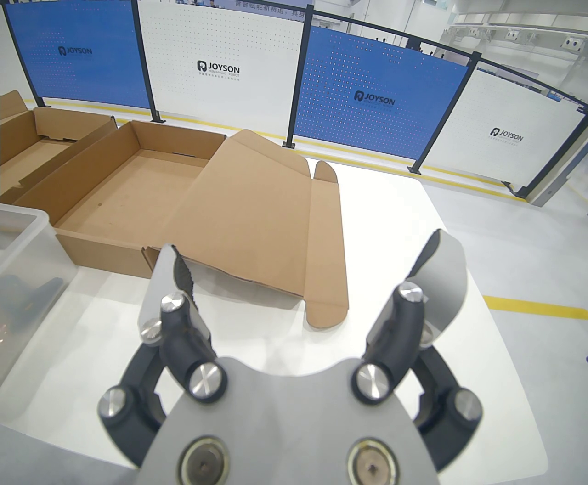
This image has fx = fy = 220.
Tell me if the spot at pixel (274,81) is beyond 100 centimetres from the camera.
Yep
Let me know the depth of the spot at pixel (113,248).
Roughly 25.3 centimetres
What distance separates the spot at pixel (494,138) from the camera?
Roughly 212.2 centimetres
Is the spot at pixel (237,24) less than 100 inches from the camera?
Yep
